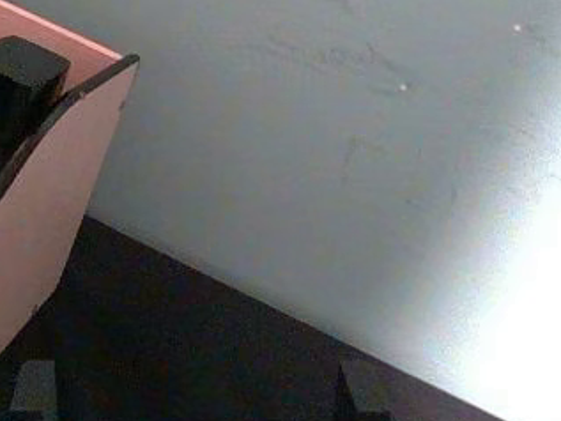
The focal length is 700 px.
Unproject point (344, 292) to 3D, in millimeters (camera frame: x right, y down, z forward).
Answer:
(38, 50, 446)

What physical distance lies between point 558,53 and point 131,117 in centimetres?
23.5

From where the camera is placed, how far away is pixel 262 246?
0.441m

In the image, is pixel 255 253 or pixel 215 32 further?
pixel 255 253

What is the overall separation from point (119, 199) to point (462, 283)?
214 millimetres

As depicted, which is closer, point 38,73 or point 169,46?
point 38,73

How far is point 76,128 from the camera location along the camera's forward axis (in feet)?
0.844

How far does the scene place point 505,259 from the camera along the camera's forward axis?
424 mm

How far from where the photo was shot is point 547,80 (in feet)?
1.249

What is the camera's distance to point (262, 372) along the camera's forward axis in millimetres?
382

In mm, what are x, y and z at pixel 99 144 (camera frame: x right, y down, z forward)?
(-82, -30, 308)

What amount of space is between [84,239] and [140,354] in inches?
3.71

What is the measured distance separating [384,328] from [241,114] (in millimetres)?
161

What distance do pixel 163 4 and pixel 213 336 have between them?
7.45 inches

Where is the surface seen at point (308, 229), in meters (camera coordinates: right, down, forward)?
(0.016, 0.011, 0.432)

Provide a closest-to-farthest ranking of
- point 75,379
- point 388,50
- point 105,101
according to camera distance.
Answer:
point 105,101 < point 75,379 < point 388,50

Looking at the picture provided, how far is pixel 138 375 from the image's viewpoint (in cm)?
33.7

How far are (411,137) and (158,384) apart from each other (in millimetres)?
192

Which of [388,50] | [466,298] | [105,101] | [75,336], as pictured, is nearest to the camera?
[105,101]

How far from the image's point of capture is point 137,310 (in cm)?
37.7

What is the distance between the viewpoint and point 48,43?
30.0cm

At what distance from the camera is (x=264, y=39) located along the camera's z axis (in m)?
0.388

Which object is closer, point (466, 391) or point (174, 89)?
point (174, 89)
